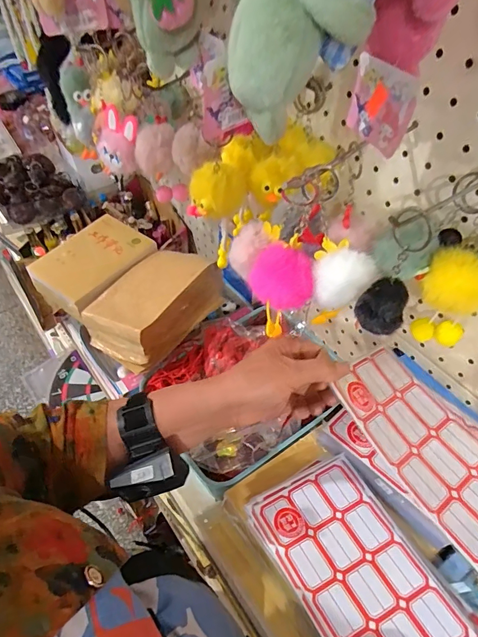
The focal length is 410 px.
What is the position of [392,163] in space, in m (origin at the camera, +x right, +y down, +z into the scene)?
(0.140, -0.139, 0.416)

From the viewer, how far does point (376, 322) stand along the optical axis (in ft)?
1.098

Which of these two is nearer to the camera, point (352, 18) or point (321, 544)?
point (352, 18)

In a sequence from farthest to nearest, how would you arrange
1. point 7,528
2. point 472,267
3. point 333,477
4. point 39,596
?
point 333,477
point 472,267
point 7,528
point 39,596

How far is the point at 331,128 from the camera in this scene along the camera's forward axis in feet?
1.478

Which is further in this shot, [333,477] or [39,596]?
[333,477]

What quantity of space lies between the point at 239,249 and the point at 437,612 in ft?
1.291

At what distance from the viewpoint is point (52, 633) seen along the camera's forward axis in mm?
189

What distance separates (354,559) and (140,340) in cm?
35.5

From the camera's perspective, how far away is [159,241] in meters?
0.816

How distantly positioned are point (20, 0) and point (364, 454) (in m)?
0.878

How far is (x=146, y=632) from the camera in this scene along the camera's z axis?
239 millimetres

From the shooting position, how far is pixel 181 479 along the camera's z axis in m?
0.334

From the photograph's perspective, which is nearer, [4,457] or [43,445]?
[4,457]

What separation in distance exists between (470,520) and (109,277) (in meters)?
0.551

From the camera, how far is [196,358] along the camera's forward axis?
0.580 m

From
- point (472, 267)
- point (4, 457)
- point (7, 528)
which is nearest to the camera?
point (7, 528)

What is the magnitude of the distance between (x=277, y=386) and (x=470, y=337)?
0.204m

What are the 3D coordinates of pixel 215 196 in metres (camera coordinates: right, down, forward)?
(-0.024, -0.115, 0.416)

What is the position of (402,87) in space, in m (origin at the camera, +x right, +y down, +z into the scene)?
(0.105, -0.148, 0.302)

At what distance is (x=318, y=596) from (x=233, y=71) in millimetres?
444

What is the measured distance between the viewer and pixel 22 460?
31.5cm

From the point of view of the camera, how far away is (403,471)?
36.6cm
